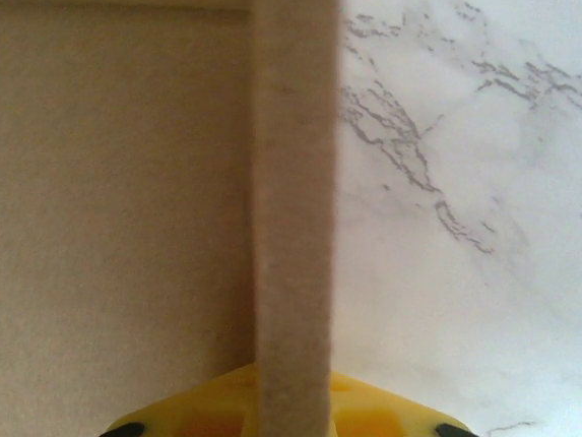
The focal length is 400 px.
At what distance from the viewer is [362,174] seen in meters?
0.09

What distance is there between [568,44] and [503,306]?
2.55 inches

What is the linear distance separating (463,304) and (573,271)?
0.03 m

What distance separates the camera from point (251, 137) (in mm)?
85

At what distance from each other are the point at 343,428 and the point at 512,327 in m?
0.06

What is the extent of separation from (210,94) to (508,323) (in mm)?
93

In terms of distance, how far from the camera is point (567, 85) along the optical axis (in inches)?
3.78

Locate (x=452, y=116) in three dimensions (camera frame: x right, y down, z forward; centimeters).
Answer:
(3.7, -2.4, 9.3)

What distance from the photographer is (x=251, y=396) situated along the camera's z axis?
72mm

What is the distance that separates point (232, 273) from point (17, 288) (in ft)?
0.15

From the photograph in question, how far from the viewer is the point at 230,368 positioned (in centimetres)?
9.3

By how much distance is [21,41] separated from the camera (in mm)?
78

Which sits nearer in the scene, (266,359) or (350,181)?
(266,359)

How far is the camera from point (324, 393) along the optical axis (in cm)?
7.2

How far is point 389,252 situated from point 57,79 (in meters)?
0.08

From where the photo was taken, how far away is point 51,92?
79 mm

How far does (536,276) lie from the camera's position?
0.335 feet

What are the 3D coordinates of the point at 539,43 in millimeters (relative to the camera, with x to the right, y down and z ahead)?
(58, -41, 94)

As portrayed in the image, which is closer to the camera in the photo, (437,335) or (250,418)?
(250,418)

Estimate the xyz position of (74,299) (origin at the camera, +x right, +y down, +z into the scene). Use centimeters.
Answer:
(-4.7, 1.8, 8.6)
